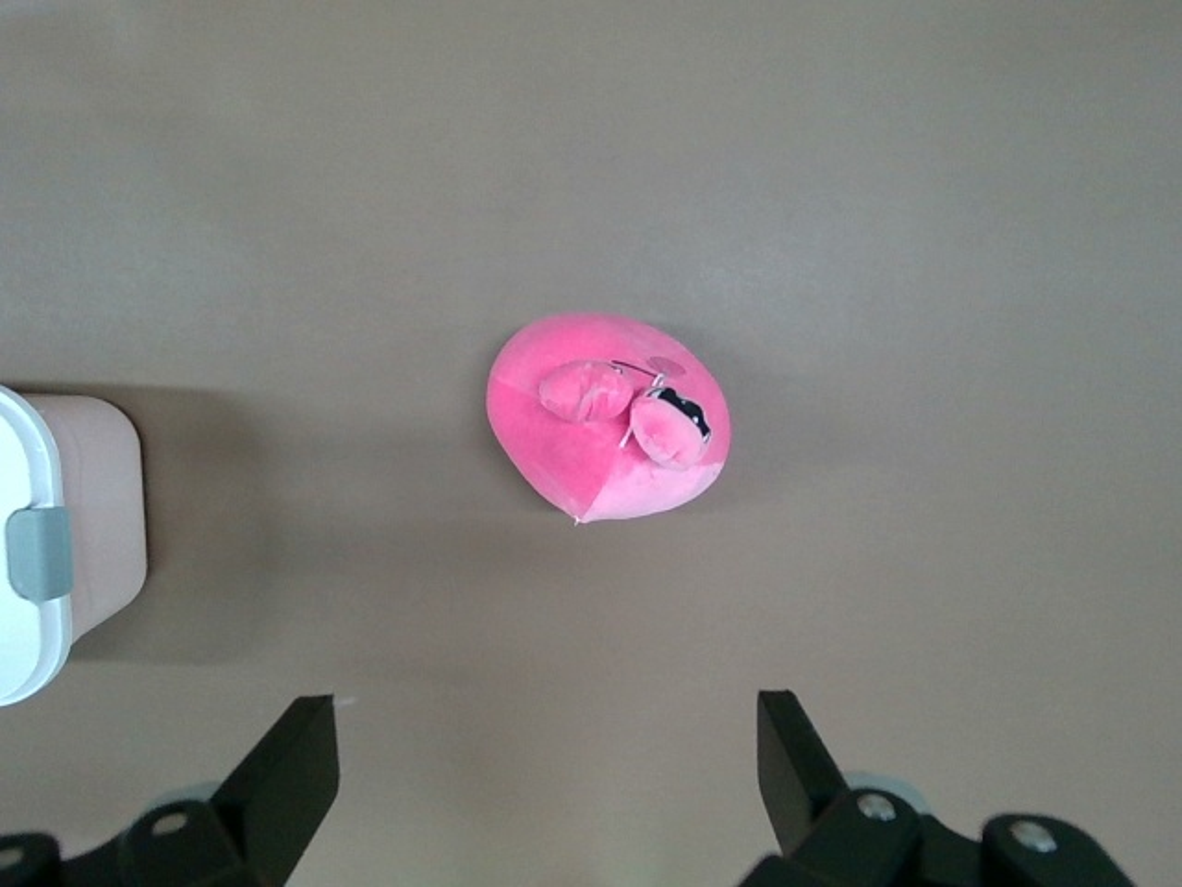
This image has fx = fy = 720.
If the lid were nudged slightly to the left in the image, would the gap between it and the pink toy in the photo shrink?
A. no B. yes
A
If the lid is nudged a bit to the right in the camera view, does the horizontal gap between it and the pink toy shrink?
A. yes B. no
A
